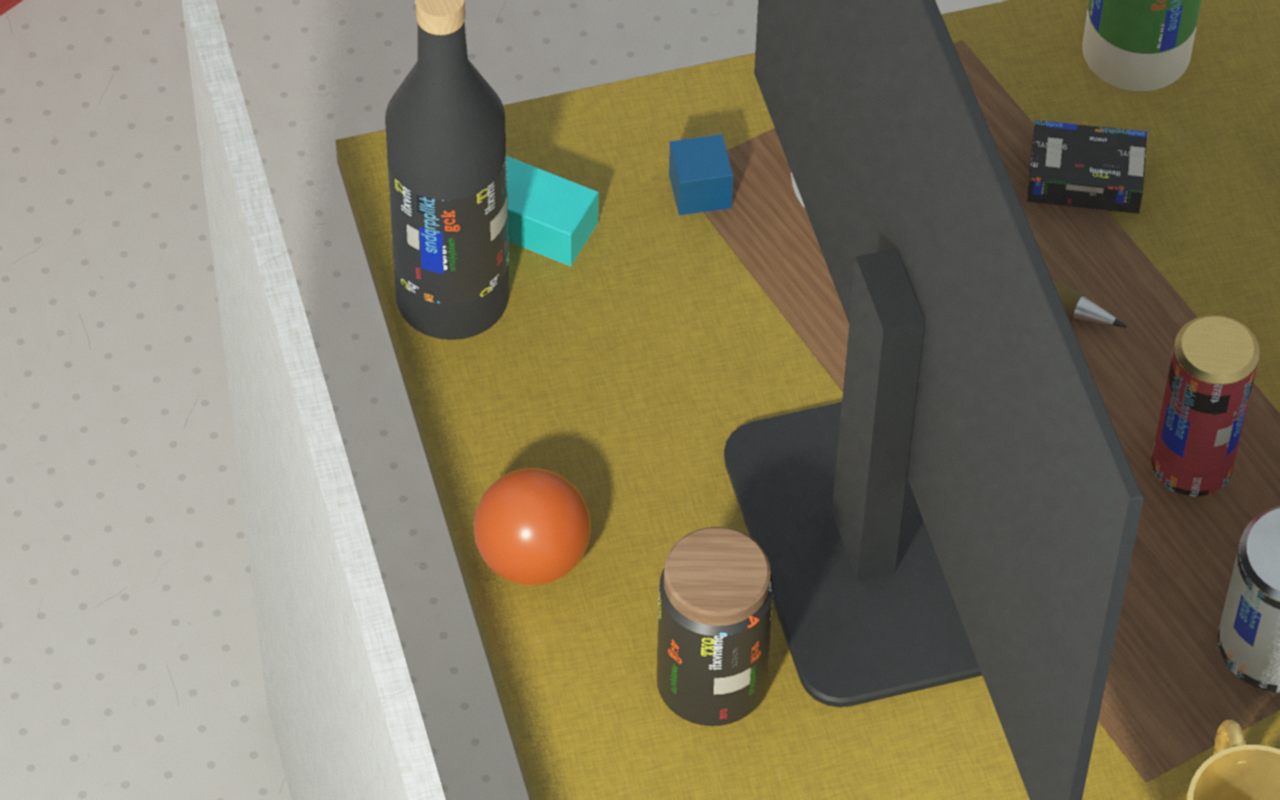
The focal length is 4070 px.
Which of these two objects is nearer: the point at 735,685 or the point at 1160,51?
the point at 735,685

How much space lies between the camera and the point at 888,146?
93.01 inches

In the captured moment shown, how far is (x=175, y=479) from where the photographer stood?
351.0cm

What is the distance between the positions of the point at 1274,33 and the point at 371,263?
65.9 cm

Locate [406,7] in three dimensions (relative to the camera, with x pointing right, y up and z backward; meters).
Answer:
(-0.220, 0.369, -3.823)

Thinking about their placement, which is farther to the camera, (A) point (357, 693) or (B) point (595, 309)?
(B) point (595, 309)

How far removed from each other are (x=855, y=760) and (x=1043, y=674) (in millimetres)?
268

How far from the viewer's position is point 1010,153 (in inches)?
109.95

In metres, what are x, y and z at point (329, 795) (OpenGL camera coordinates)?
(-0.221, -0.282, -2.900)

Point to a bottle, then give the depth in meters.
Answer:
(447, 184), 2.561 meters

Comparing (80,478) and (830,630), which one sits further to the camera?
(80,478)

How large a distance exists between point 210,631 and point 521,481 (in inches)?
36.78

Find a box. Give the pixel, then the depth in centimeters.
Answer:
(1087, 166), 275.5 centimeters

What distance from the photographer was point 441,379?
2677 millimetres

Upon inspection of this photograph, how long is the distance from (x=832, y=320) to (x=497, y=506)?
30.0 centimetres

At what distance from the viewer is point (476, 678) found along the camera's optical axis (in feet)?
11.150

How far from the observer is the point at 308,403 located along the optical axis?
245.8 cm

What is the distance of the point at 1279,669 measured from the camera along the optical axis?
2518 millimetres

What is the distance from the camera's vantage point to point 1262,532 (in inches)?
97.75
